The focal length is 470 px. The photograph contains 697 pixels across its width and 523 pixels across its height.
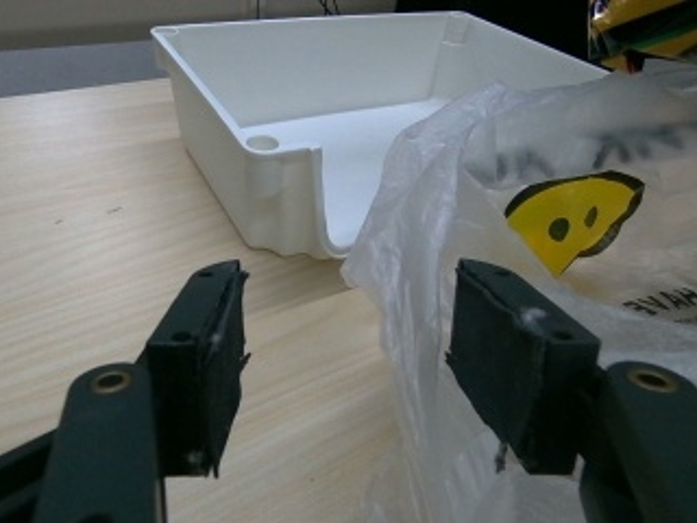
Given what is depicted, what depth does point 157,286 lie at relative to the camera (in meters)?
0.251

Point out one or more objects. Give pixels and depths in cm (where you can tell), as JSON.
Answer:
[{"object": "tray", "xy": [286, 66], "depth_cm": 38.7}, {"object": "plastic bag", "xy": [615, 249]}]

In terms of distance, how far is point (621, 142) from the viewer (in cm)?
22.4

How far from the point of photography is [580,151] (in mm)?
221

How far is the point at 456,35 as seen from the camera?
454mm

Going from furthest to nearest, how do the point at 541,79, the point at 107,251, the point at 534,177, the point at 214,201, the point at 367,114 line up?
the point at 367,114 > the point at 541,79 > the point at 214,201 > the point at 107,251 > the point at 534,177

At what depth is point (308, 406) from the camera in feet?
0.695

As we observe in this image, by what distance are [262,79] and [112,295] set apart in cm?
22.5

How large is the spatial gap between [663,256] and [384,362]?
181 mm

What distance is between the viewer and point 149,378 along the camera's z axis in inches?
2.68

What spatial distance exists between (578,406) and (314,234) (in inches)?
7.65

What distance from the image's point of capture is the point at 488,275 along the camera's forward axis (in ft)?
0.316

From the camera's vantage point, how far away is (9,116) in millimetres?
366

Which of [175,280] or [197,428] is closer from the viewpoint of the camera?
[197,428]

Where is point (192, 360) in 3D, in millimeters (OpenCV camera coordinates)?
(-24, 15, 70)

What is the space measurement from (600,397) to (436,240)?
86 millimetres

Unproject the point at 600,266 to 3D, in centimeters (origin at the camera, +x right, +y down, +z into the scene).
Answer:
(14.8, 0.3, 29.2)

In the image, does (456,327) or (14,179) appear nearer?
(456,327)
